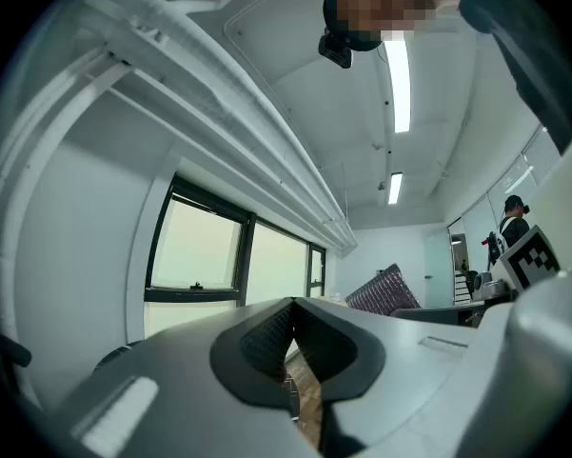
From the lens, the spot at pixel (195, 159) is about 0.81 metres away.
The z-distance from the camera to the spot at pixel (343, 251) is 4.01 metres.
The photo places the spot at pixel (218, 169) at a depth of 0.97 metres.
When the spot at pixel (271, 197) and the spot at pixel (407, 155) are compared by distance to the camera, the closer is the spot at pixel (271, 197).
